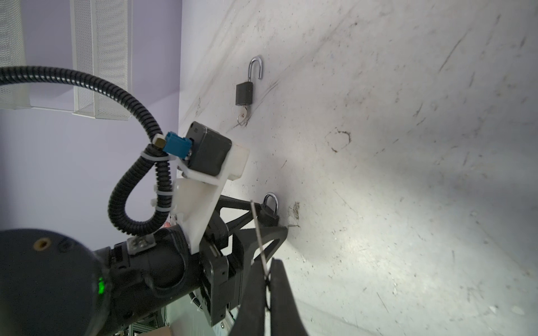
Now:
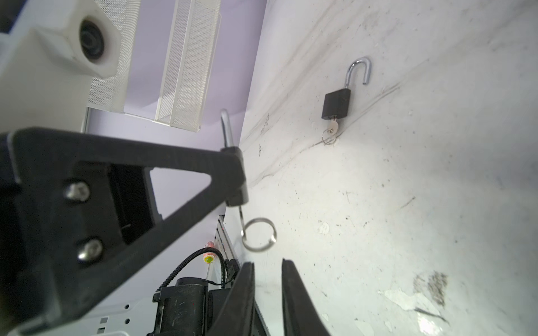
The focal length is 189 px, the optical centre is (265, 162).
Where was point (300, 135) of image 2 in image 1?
[225, 118]
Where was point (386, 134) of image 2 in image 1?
[273, 118]
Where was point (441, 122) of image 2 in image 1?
[295, 111]
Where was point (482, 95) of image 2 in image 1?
[310, 94]
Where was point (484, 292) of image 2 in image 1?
[311, 206]
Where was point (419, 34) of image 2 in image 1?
[285, 45]
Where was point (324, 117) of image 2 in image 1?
[237, 104]
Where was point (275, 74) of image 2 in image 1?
[200, 57]
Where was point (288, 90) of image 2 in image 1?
[212, 76]
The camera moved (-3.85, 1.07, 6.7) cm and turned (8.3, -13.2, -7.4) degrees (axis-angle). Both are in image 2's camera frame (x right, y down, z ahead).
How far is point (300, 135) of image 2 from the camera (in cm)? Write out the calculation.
Match in image 1: (225, 118)
Lens distortion: small
Corrected for the turn = (225, 118) rotated by (-8.3, 13.2, 7.4) degrees = (273, 145)
Disparity in x = 273 - 300 = -27 px
Pixels from centre = 273 - 265 = 8 px
Depth = (focal length · move right - pixels from centre · move ahead) / disparity = (189 · (-3.85) - 8 · 6.7) / (-27) = (-727.65 - 53.6) / (-27) = -781.25 / (-27) = 28.9 cm
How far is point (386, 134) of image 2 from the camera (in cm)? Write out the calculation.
Match in image 1: (273, 118)
Lens distortion: small
Corrected for the turn = (273, 118) rotated by (-8.3, 13.2, 7.4) degrees = (321, 149)
Disparity in x = 321 - 386 = -65 px
Pixels from centre = 321 - 265 = 56 px
Depth = (focal length · move right - pixels from centre · move ahead) / disparity = (189 · (-3.85) - 56 · 6.7) / (-65) = (-727.65 - 375.2) / (-65) = -1102.85 / (-65) = 17.0 cm
